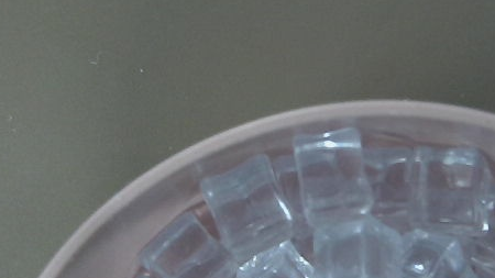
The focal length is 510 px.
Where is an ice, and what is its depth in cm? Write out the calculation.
Position in the image: (248, 207)
Opposite edges: (233, 170), (265, 249)
Apparent size = √((265 − 233)² + (249 − 170)²) = 85 px
Actual size ≈ 2.9 cm
Distance = focal length × actual size ÷ apparent size = 510 × 2.9 ÷ 85 = 17.4 cm
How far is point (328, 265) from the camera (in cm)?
16.9
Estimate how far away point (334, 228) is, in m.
0.169
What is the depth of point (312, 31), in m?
0.212
